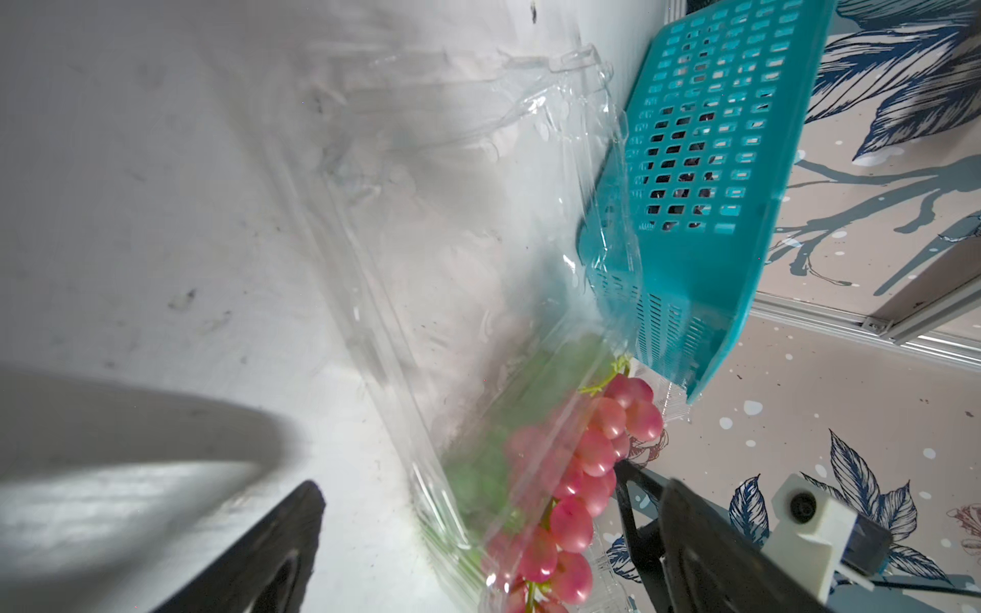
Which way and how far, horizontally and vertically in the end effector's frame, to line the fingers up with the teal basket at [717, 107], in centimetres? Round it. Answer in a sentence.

In the gripper's frame, pointing the fingers straight at the teal basket at [717, 107] calls for a shift of 14 cm to the right and 9 cm up.

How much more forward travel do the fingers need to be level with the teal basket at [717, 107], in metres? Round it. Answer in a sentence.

Ignoring sideways offset, the teal basket at [717, 107] is ahead of the fingertips along the tool axis by 0.17 m.

